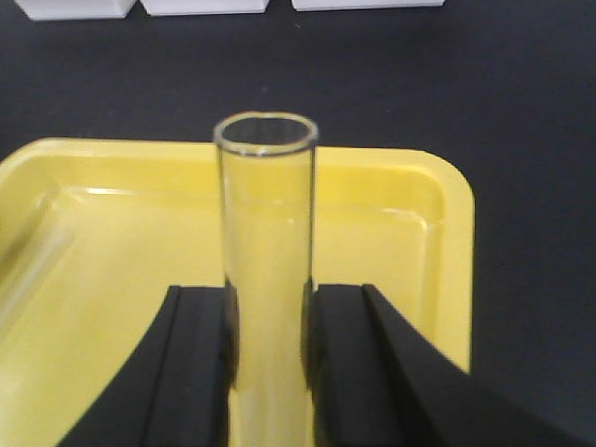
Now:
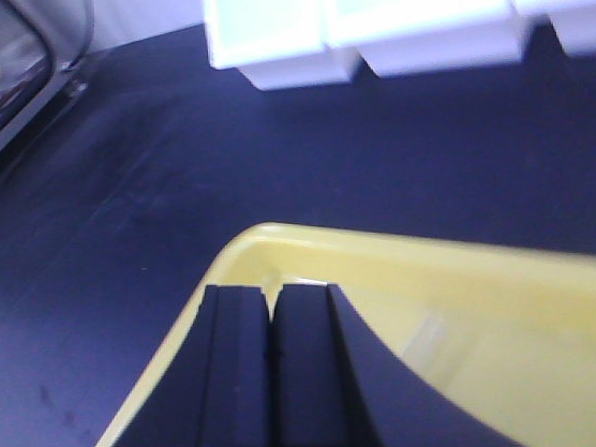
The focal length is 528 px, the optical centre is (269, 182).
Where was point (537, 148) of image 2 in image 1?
[272, 80]
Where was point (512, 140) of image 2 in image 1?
[255, 74]
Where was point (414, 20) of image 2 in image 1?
out of view
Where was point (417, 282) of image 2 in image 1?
[178, 179]
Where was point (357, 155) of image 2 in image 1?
[132, 84]
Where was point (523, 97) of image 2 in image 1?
[265, 40]
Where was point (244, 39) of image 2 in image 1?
out of view
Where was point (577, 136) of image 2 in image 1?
[298, 71]
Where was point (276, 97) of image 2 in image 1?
[48, 27]
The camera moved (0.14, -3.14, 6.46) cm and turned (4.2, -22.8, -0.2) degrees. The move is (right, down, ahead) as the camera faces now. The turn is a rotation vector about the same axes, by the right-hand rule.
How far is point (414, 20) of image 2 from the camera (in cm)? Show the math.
Same point in image 1: out of view, so can't triangulate
Depth ≈ 40.2 cm
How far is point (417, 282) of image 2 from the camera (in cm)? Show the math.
Same point in image 1: (178, 179)
Lens distortion: small
Without the rotation = (178, 179) rotated by (-4.2, 22.8, 0.2) degrees = (391, 219)
Disparity in y = 219 − 282 = -63 px
Pixels from centre = 219 − 182 = 37 px
Depth = (focal length × move down − pixels from centre × move ahead) / disparity = (528 × (-3.14) − 37 × 6.46) / (-63) = (-1657.92 − 239.02) / (-63) = -1896.94 / (-63) = 30.1 cm
